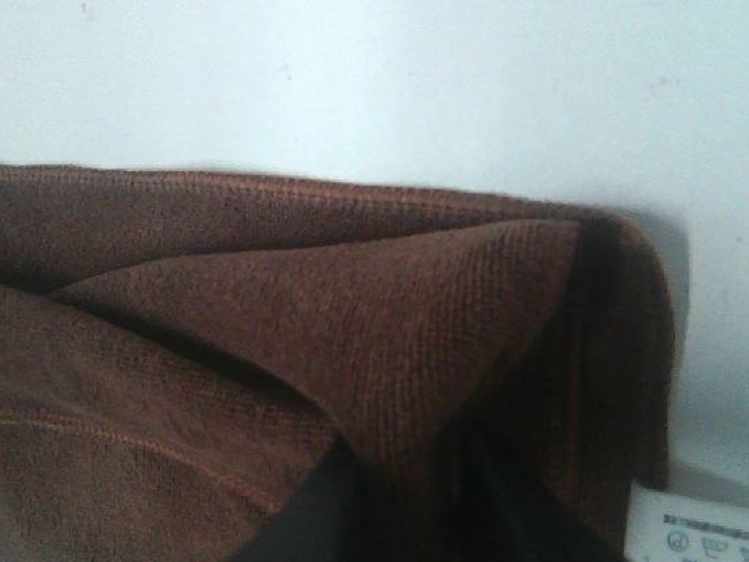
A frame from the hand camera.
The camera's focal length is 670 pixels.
Q: How far is the tag near column 722, row 541 from where the fingertips are?
1) 6.4 centimetres
2) 12.4 centimetres
3) 24.0 centimetres
A: 1
Q: Along the gripper's axis, how far is the cloth near column 252, row 325 ahead of the jaws? In centimeters, please.
A: 2.1 centimetres
Q: In the wrist camera image, what side-to-side and up-down translation aligns the tool tip with the cloth near column 252, row 325?
1) 3.1 centimetres to the right, 2.1 centimetres up
2) 3.1 centimetres to the left, 2.1 centimetres up
3) 3.1 centimetres to the right, 2.1 centimetres down
4) 3.1 centimetres to the left, 2.1 centimetres down
A: 2
